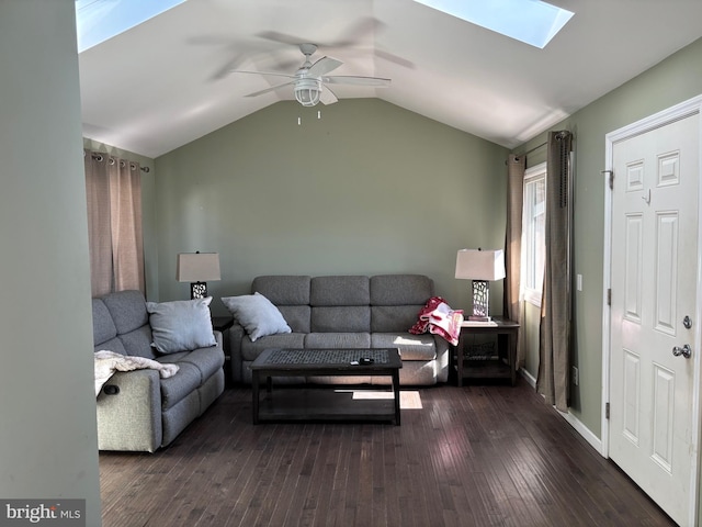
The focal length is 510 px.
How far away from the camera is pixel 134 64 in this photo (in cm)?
342

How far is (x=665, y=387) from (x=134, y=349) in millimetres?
3648

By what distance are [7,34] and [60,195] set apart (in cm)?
35

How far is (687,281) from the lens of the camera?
94.7 inches

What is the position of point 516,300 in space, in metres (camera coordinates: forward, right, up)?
(5.04, 1.64, -0.37)

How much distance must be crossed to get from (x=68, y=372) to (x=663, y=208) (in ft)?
8.92

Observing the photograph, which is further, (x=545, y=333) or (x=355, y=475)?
(x=545, y=333)

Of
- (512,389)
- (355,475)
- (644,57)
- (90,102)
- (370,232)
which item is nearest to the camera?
(644,57)

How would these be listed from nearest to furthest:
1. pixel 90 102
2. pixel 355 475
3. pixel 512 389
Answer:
pixel 355 475 → pixel 90 102 → pixel 512 389

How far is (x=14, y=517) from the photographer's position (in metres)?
1.05

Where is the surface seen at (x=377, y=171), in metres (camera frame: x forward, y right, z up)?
(5.64, 0.30, 1.02)

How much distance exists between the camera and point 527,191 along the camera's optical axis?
511 cm

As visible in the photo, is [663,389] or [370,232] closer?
[663,389]

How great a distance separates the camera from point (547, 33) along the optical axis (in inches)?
108

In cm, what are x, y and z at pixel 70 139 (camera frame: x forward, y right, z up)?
(124, -69, 30)

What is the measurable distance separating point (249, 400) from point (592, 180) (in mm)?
3258

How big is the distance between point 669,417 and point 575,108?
2.15 meters

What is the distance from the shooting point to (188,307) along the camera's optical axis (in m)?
4.52

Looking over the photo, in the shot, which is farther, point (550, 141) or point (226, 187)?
point (226, 187)

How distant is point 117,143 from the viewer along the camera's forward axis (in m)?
4.79

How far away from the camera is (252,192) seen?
5.71m

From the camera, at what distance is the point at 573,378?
3770mm

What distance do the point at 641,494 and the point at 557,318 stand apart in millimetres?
1262
